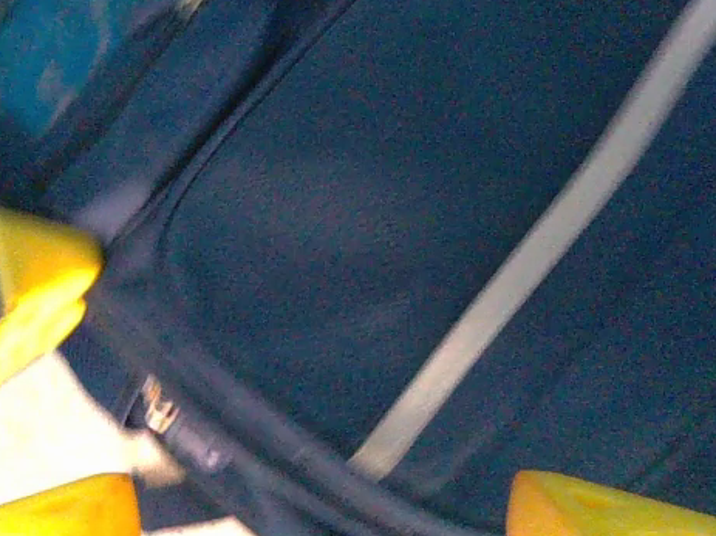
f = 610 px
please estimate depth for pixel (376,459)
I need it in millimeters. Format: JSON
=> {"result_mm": 172}
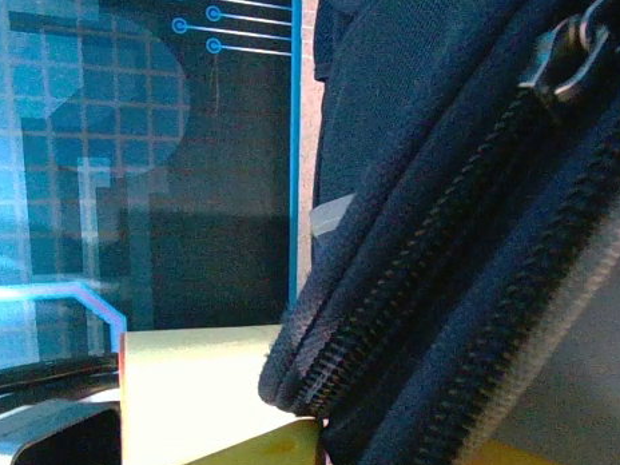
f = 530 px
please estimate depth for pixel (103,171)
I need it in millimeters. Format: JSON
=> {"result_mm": 625}
